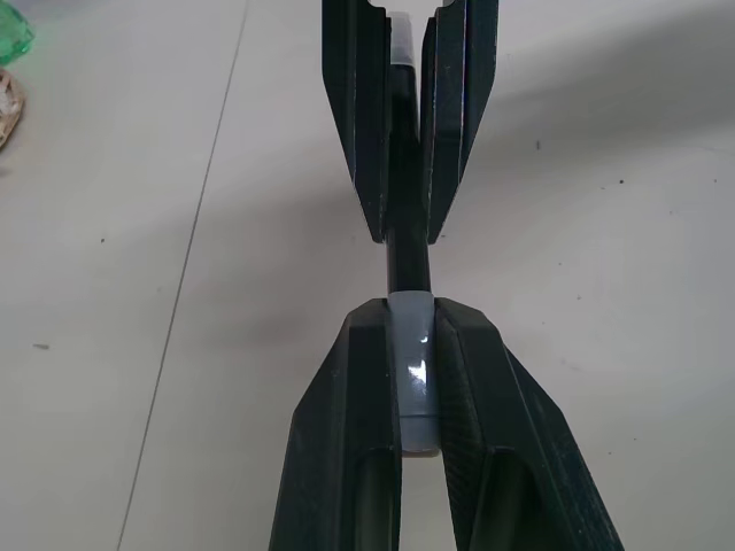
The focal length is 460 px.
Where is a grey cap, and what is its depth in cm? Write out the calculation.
Pixel: (412, 366)
Opposite edges: (409, 290), (425, 455)
Apparent span = sqrt((425 - 409)^2 + (455 - 290)^2) = 166 px
Real span: about 3.2 cm
Depth = focal length * real span / apparent span = 460 * 3.2 / 166 = 8.9 cm
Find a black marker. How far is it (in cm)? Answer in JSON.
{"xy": [405, 248], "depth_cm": 10.1}
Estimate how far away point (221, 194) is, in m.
0.274
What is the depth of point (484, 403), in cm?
6.5
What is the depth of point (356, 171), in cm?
10.2
